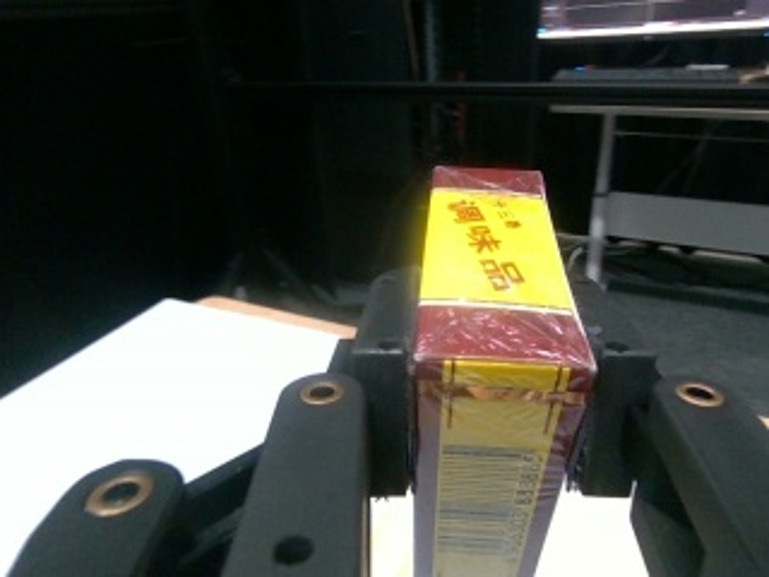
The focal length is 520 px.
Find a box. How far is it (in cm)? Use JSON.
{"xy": [503, 361], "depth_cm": 6.3}
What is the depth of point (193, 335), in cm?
59.4
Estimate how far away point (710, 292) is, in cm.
189.8
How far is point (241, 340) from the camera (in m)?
0.583
